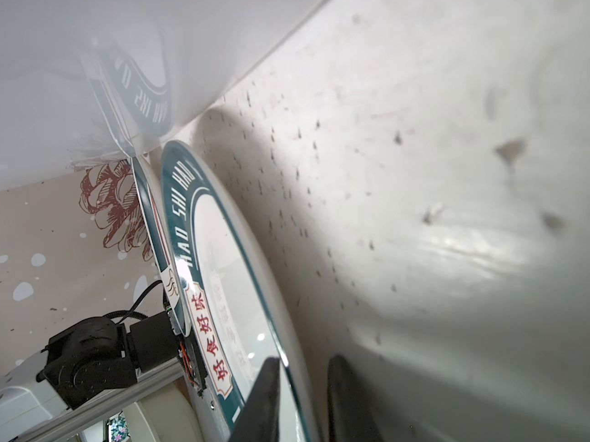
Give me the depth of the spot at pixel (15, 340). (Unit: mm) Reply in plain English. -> The spot at pixel (15, 340) lies at roughly 634 mm from the camera.
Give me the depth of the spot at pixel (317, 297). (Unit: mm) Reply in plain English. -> The spot at pixel (317, 297) lies at roughly 98 mm from the camera.
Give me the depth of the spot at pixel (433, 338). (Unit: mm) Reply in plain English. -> The spot at pixel (433, 338) lies at roughly 62 mm from the camera.
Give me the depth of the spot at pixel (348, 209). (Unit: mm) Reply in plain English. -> The spot at pixel (348, 209) lies at roughly 71 mm from the camera.
